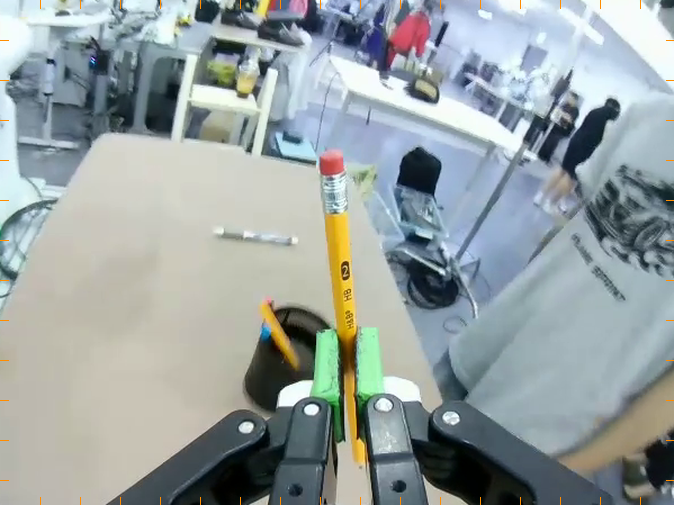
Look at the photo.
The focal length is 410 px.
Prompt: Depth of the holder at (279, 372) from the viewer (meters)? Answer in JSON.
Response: {"result_m": 0.393}

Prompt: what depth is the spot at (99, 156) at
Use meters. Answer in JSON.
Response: {"result_m": 0.692}

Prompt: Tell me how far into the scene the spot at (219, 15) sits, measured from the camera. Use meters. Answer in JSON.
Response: {"result_m": 2.099}

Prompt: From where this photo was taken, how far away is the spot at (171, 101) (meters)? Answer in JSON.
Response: {"result_m": 2.546}

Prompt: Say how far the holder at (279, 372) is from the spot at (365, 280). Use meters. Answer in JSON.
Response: {"result_m": 0.312}

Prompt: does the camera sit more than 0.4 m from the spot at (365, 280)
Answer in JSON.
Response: {"result": true}

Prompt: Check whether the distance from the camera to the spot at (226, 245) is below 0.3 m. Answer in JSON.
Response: {"result": false}

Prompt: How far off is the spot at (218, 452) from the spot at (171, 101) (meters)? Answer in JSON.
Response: {"result_m": 2.918}

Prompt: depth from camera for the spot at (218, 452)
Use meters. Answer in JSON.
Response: {"result_m": 0.084}

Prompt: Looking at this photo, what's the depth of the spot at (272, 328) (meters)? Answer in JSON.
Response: {"result_m": 0.357}

